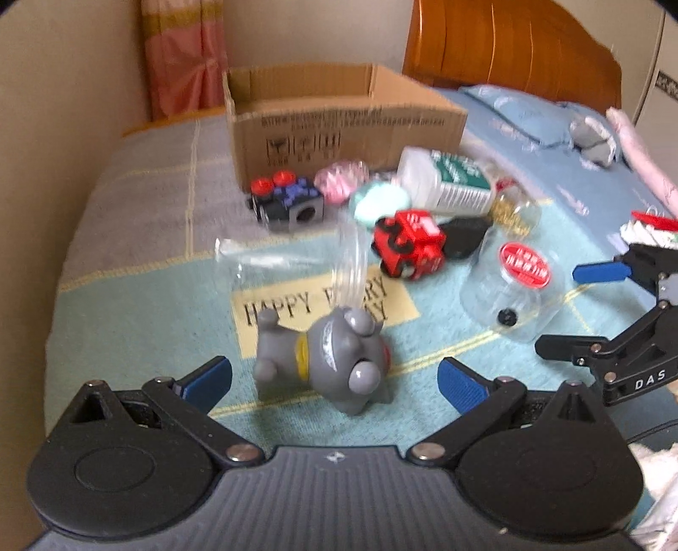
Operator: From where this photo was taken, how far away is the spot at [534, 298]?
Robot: 7.1 inches
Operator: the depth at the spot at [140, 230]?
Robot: 9.4 inches
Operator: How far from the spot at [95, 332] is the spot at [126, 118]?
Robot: 24.8 inches
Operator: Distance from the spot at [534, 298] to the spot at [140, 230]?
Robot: 12.5 inches
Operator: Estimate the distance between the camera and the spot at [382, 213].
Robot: 9.8 inches
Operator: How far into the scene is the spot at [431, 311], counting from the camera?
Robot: 8.4 inches
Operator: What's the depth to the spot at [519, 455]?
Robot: 1.9 inches
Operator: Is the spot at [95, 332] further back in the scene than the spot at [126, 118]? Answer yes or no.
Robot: no
